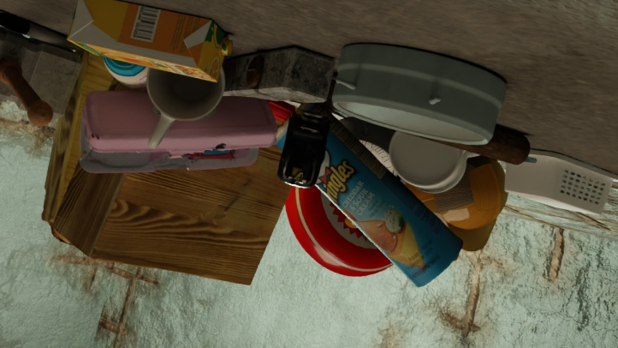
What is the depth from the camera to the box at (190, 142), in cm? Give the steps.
Edge pixels: (80, 131), (277, 131)
Actual size parallel to the image plane ≈ 20.9 cm
Apparent size = 277 − 80 = 197 px
Focal length ≈ 790 px
Distance from the camera = focal length × actual size ÷ apparent size = 790 × 20.9 ÷ 197 = 83.8 cm
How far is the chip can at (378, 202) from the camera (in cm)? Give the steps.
Edge pixels: (325, 149), (447, 268)
Actual size parallel to the image plane ≈ 18.7 cm
Apparent size = √((447 − 325)² + (268 − 149)²) = 170 px
Distance from the camera = focal length × actual size ÷ apparent size = 790 × 18.7 ÷ 170 = 86.9 cm
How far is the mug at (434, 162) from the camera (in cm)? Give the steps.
Edge pixels: (388, 150), (465, 172)
Actual size parallel to the image plane ≈ 8.6 cm
Apparent size = √((465 − 388)² + (172 − 150)²) = 80 px
Distance from the camera = focal length × actual size ÷ apparent size = 790 × 8.6 ÷ 80 = 84.9 cm
